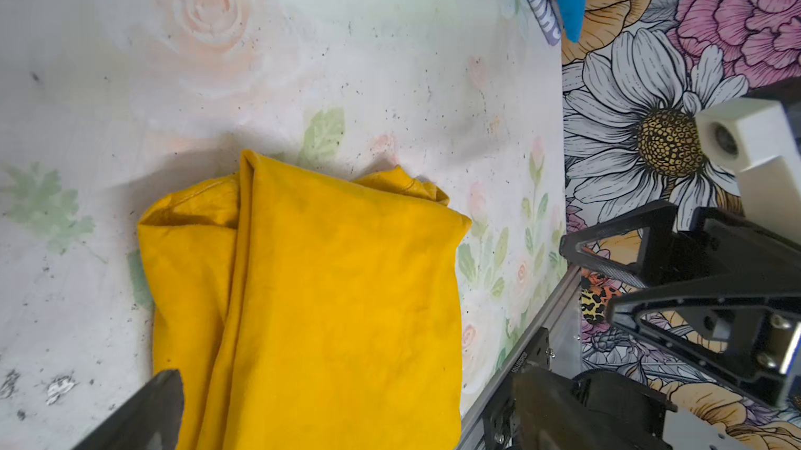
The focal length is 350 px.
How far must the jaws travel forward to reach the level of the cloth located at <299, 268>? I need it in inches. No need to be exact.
3
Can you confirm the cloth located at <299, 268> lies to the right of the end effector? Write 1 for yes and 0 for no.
0
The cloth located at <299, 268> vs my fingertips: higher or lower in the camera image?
higher
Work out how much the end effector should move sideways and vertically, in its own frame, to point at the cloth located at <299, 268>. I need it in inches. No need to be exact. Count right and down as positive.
-1, 1
